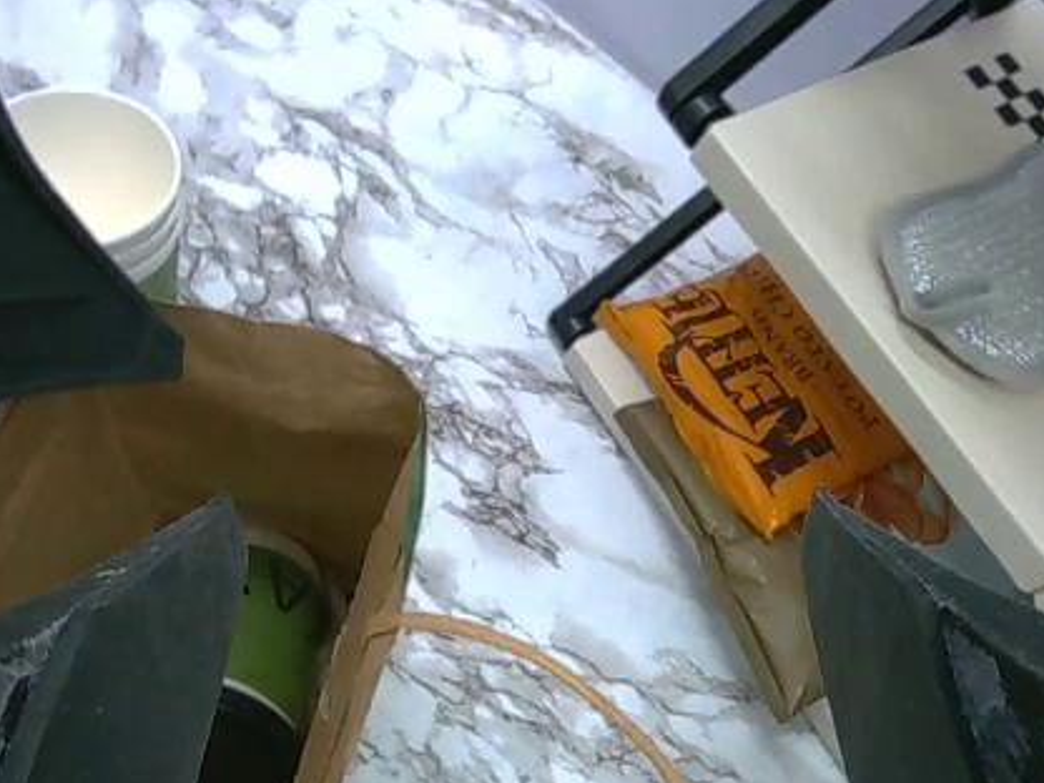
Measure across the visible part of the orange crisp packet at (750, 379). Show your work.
Real span: about 14.6 cm
Edge pixels: (683, 286), (828, 488)
Span in pixels = sqrt((828 - 683)^2 + (488 - 286)^2) = 249 px
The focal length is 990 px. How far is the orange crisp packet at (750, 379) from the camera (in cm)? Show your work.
Depth = focal length * real span / span in pixels = 990 * 14.6 / 249 = 58.0 cm
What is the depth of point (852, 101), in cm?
45.0
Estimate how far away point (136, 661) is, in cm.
11.2
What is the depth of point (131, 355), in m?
0.262
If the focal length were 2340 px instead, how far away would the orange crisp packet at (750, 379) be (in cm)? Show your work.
Depth = focal length * real span / span in pixels = 2340 * 14.6 / 249 = 137.2 cm
